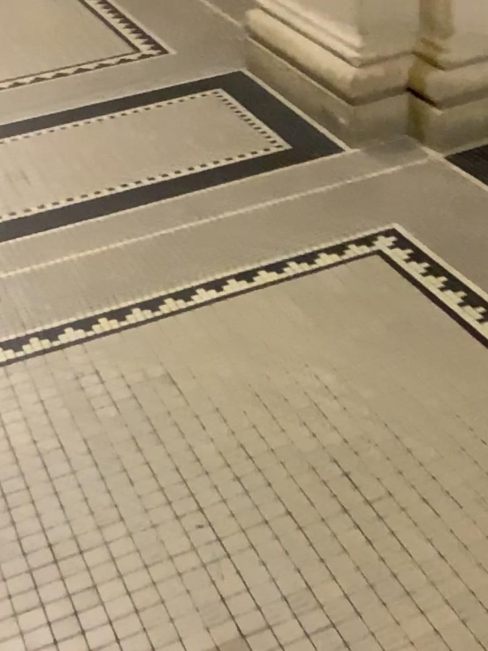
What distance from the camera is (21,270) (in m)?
2.75

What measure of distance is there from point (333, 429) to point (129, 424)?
1.33 ft

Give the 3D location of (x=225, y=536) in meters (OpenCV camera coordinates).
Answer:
(-0.03, 0.36, 1.84)

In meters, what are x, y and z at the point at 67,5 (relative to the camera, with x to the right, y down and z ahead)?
(-0.76, -1.38, 4.82)

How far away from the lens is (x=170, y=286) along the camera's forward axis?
2600mm

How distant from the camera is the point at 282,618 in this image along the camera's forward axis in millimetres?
1663

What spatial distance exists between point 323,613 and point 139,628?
286mm

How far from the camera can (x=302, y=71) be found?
3.44 metres

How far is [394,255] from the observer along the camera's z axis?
8.53 feet

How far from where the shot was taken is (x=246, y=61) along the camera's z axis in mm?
3909

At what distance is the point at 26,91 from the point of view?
390cm

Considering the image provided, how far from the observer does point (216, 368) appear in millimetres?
2282

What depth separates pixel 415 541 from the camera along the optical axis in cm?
177

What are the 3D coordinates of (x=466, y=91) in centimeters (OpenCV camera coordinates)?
(62, -65, 304)
